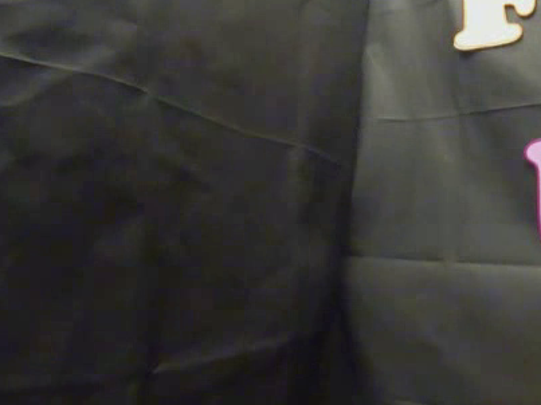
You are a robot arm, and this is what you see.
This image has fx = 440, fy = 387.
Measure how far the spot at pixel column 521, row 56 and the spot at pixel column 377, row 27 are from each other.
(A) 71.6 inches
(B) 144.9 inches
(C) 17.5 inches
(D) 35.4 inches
(C) 17.5 inches
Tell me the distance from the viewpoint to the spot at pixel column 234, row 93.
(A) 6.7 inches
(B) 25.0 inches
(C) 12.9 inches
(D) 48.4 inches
(B) 25.0 inches
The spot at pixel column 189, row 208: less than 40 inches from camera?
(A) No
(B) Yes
(B) Yes
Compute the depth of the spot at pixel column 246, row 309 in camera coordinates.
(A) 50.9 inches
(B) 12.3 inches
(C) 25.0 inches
(C) 25.0 inches
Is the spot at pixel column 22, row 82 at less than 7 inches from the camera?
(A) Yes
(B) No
(B) No
